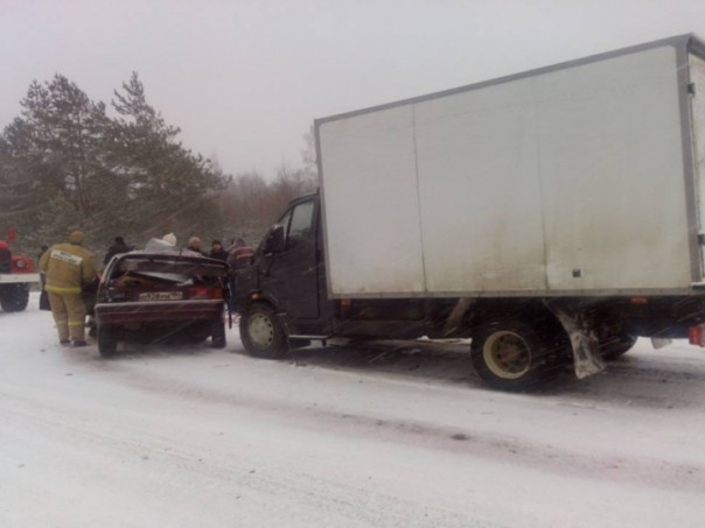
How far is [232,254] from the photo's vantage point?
11.9m

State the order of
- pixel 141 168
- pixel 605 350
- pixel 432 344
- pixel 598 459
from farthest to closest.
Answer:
1. pixel 141 168
2. pixel 432 344
3. pixel 605 350
4. pixel 598 459

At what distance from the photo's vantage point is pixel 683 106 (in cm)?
507

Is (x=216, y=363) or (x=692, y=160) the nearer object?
(x=692, y=160)

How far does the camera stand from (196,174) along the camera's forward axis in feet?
100.0

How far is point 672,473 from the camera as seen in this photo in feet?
13.4

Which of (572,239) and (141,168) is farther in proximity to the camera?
(141,168)

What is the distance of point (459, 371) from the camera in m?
7.30

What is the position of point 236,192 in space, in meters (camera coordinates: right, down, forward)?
(-8.94, -5.48, 49.14)

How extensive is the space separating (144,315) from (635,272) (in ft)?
19.6

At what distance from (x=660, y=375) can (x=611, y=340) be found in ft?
2.15

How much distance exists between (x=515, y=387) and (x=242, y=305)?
4.05 metres

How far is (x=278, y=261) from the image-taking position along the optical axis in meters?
8.19

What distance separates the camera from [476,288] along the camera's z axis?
6.21m

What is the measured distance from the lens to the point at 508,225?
235 inches

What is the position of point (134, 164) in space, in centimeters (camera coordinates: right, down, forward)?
(-1034, -471, 3026)

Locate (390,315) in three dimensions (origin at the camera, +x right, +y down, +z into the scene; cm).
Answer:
(43, 58, 719)

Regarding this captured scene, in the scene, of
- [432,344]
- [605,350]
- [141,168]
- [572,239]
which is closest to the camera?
[572,239]

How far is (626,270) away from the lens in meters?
5.39

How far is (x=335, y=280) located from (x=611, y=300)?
2980mm

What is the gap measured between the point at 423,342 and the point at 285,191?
119 ft

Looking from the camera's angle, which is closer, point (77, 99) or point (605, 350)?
point (605, 350)

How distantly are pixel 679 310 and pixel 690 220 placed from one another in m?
0.98
